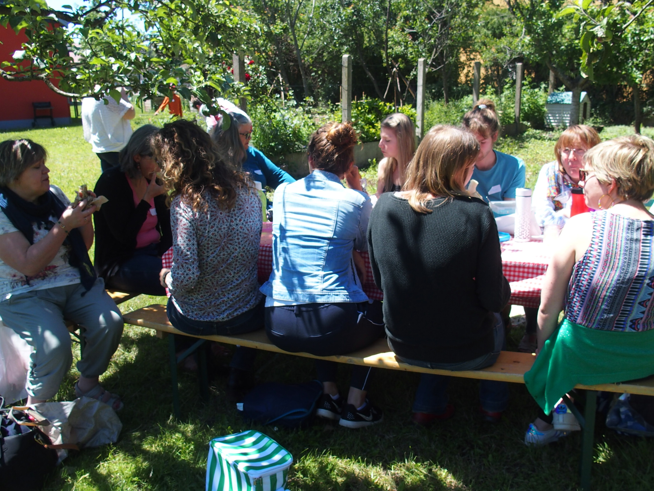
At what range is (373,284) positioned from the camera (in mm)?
2760

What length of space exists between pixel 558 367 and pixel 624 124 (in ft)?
59.0

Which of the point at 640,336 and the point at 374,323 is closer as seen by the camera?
the point at 640,336

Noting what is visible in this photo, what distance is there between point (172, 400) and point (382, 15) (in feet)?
42.9

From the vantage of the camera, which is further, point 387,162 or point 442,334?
point 387,162

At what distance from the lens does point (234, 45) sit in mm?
3124

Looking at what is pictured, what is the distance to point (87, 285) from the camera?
285 cm

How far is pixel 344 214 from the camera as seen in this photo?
241 cm

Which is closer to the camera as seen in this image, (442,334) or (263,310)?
(442,334)

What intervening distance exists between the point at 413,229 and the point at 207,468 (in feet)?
4.09

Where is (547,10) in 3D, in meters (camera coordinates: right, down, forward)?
(3.88, -4.15, 9.67)

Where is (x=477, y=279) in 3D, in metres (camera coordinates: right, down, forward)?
(0.58, 0.13, 2.12)

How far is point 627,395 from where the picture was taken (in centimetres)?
246

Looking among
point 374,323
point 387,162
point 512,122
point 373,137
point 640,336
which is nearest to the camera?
point 640,336

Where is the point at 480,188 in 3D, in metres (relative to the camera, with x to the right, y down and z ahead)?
(1.02, -0.38, 3.63)

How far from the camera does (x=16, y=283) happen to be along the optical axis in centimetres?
270

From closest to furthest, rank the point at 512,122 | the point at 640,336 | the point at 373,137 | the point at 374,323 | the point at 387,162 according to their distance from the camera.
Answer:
1. the point at 640,336
2. the point at 374,323
3. the point at 387,162
4. the point at 373,137
5. the point at 512,122

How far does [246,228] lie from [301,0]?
1223cm

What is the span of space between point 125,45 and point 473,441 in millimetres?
2454

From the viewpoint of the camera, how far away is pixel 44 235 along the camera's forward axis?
8.95 feet

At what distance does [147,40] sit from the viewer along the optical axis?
126 inches

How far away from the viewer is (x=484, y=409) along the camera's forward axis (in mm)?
2616

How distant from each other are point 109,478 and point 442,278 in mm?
1650
